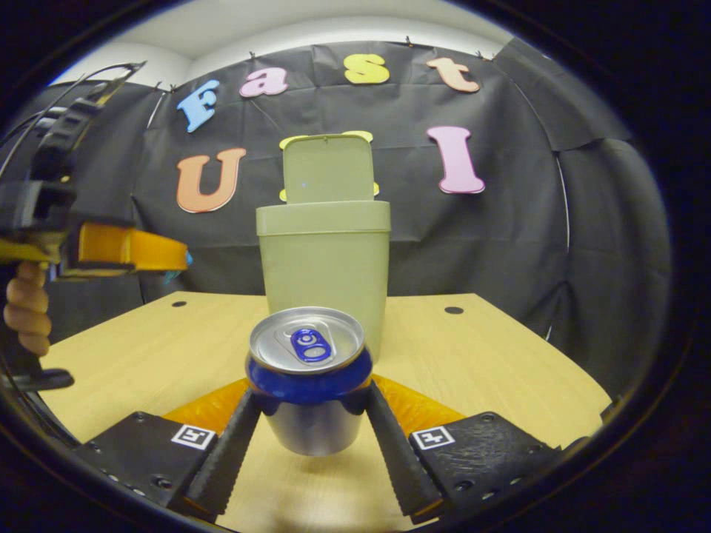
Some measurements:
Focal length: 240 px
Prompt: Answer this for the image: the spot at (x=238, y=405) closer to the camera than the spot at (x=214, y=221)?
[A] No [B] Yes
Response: B

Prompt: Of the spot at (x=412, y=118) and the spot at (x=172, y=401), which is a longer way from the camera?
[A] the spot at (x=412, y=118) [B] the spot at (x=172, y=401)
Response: A

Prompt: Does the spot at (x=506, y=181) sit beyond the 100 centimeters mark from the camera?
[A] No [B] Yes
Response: A

